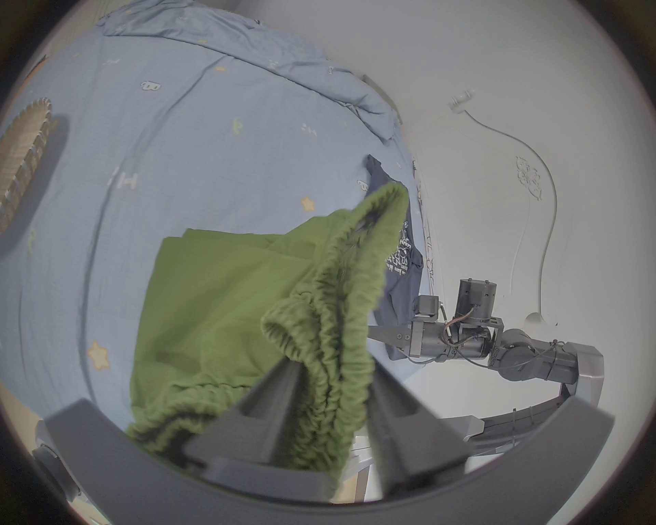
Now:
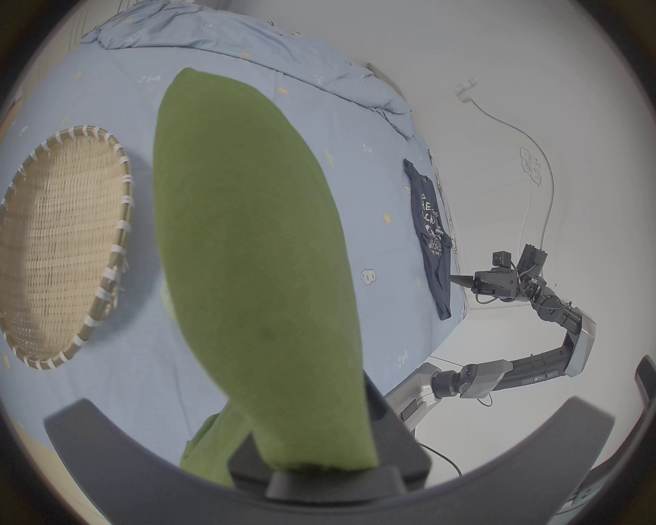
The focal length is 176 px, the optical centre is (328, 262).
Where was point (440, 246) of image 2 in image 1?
[405, 263]
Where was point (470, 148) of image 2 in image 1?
[459, 159]
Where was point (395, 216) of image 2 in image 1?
[326, 205]
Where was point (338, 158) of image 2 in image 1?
[251, 128]
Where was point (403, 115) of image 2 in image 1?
[381, 115]
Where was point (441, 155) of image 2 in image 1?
[427, 167]
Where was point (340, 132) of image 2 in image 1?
[272, 108]
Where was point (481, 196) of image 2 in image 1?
[467, 211]
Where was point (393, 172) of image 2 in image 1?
[344, 163]
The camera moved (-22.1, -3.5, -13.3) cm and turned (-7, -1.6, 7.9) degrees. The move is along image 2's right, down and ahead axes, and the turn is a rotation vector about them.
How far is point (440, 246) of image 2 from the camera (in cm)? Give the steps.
Match in image 1: (405, 263)
Lens distortion: too large to triangulate
Depth ≈ 69.6 cm
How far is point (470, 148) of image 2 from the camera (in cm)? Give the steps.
Match in image 1: (459, 159)
Lens distortion: too large to triangulate
Depth ≈ 74.3 cm
